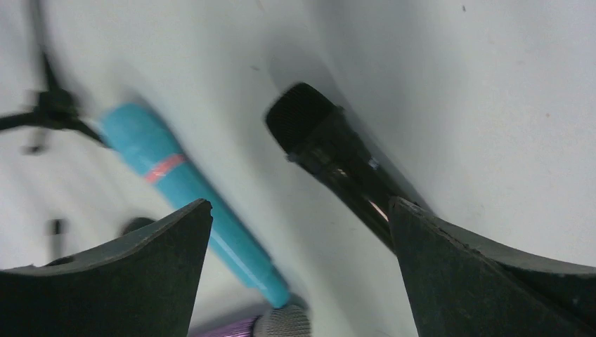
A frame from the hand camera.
Check if the point at <481, 313> is closer to camera than the point at <379, 186>.
Yes.

What is the depth value of the point at <72, 111>, in mm?
The camera is 294 millimeters from the point at <72, 111>.

Do you think the point at <119, 194> or the point at <242, 63> is closer to the camera?
The point at <242, 63> is nearer the lens.

Check whether the distance from the camera to the point at <374, 93> is below 100 millimeters.
No.

